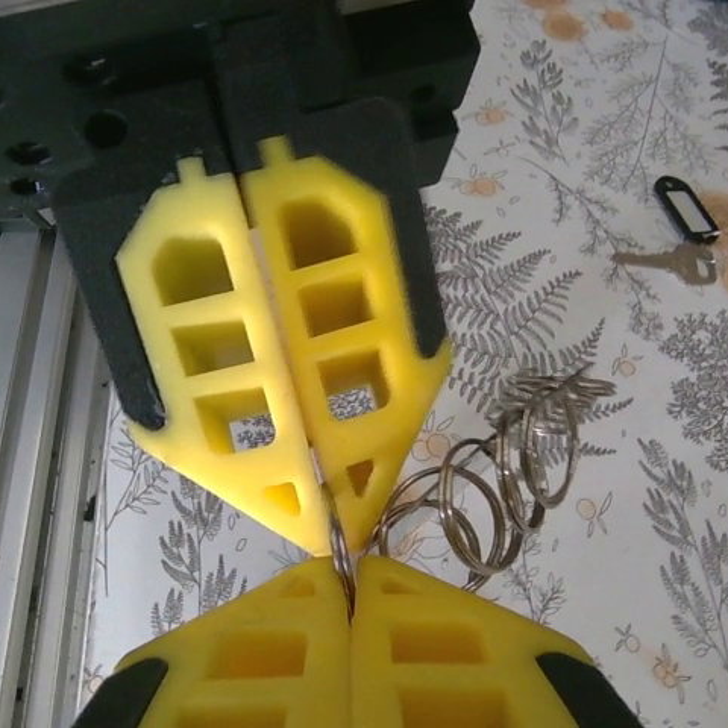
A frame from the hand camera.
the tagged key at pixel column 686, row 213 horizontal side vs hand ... Right
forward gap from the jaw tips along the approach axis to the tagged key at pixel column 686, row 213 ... 25 centimeters
